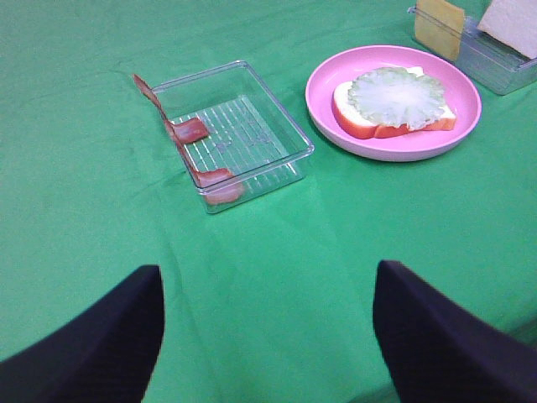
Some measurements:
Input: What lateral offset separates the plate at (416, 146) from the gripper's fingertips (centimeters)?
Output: It comes to 18.2 centimeters to the right.
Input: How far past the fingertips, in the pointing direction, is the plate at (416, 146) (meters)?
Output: Approximately 0.371 meters.
